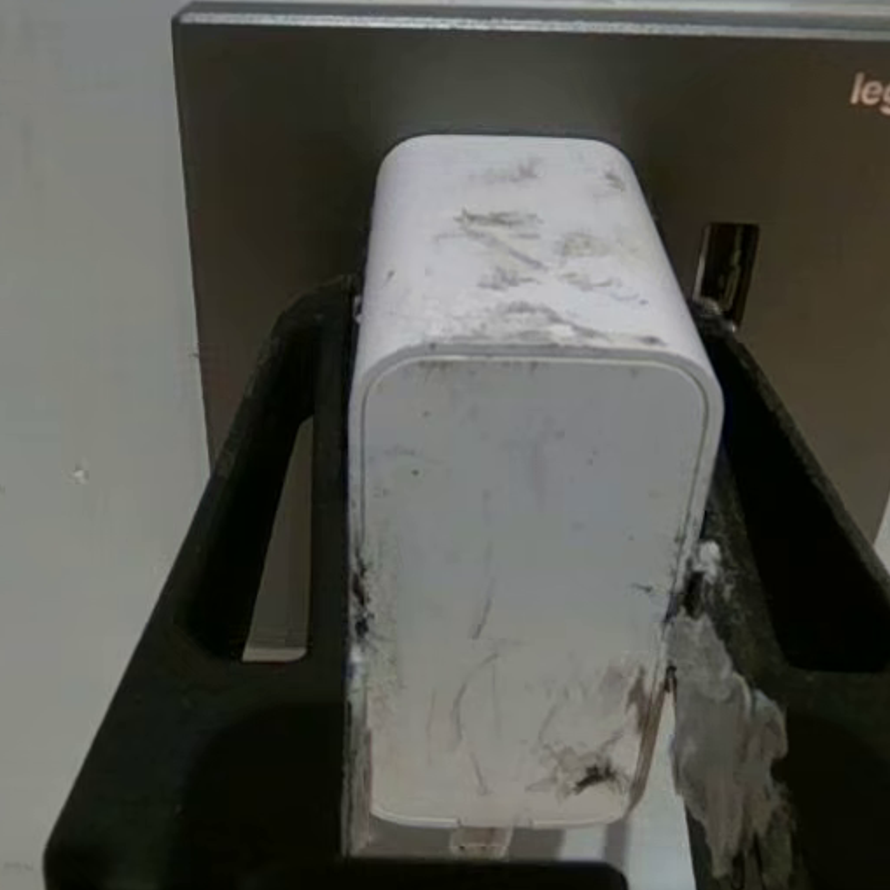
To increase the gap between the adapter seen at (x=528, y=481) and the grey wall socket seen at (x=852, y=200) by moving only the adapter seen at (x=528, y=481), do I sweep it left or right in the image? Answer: Left
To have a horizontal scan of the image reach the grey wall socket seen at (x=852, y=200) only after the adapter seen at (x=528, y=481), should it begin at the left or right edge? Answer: Left
